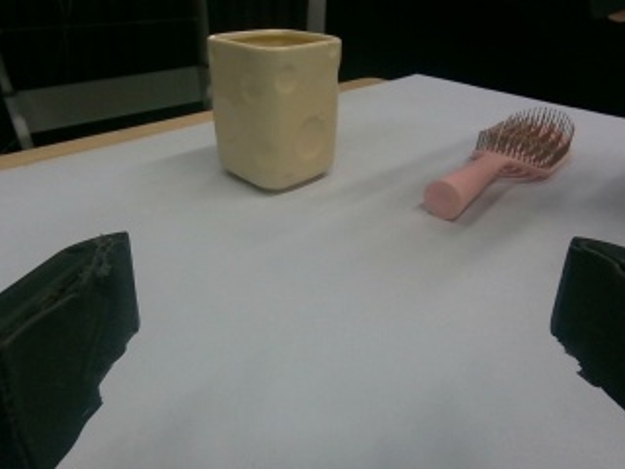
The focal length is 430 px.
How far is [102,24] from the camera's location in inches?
59.68

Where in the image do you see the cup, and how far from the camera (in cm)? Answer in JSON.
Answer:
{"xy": [276, 108], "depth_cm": 29.9}

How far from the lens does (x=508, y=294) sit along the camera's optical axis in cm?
24.7

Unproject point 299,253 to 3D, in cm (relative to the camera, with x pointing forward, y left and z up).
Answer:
(27.4, 0.8, -1.2)

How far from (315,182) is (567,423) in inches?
9.70

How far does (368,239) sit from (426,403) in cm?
12.9

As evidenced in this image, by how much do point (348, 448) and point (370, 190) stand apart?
0.225m

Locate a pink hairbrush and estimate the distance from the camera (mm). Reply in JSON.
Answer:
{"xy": [502, 163], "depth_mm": 360}

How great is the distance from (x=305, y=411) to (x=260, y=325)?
55mm

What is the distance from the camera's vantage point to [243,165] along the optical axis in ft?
1.119

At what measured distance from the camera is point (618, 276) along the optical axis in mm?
74

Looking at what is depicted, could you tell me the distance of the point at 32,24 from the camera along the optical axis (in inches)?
54.47

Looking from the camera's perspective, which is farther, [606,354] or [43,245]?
[43,245]

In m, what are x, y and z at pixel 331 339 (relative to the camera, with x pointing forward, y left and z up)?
(0.213, -0.009, -0.052)

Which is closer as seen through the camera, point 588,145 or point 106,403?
point 106,403

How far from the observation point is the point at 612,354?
7.7 cm

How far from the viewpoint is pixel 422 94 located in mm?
614

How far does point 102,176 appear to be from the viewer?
36.3 cm

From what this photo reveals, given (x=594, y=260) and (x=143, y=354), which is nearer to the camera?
(x=594, y=260)
